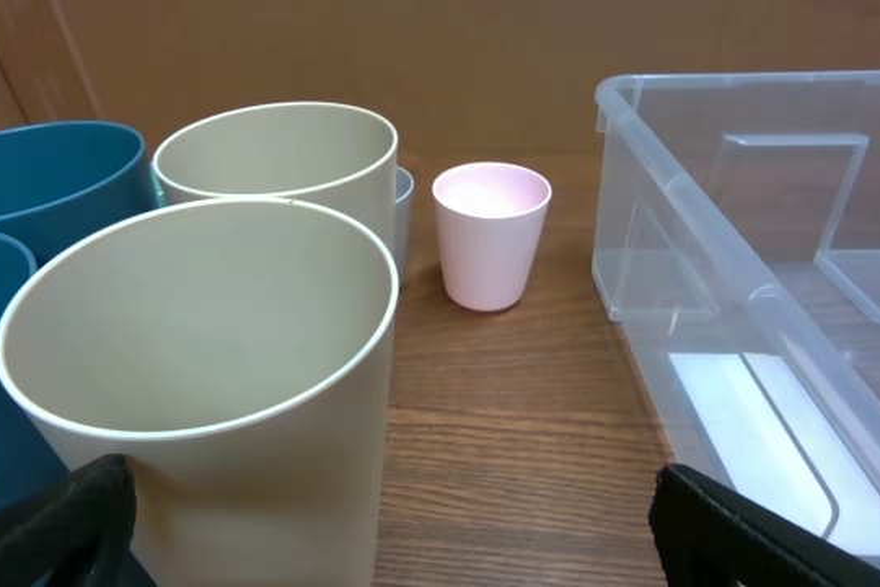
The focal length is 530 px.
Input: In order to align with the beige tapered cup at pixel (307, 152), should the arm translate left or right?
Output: Going by the photo, left.
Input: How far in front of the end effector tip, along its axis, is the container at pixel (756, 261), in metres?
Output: The container at pixel (756, 261): 0.102 metres.
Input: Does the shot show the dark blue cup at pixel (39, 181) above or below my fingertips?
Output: In the shot, the dark blue cup at pixel (39, 181) is above the fingertips.
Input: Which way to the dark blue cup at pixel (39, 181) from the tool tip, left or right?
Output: Left for the dark blue cup at pixel (39, 181).
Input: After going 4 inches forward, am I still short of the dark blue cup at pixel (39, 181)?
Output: yes
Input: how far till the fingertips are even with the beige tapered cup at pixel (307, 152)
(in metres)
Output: Still 0.177 metres.
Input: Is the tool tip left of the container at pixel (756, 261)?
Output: yes
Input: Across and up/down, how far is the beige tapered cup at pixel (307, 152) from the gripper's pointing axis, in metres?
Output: Move the gripper 0.041 metres to the left and 0.024 metres up.
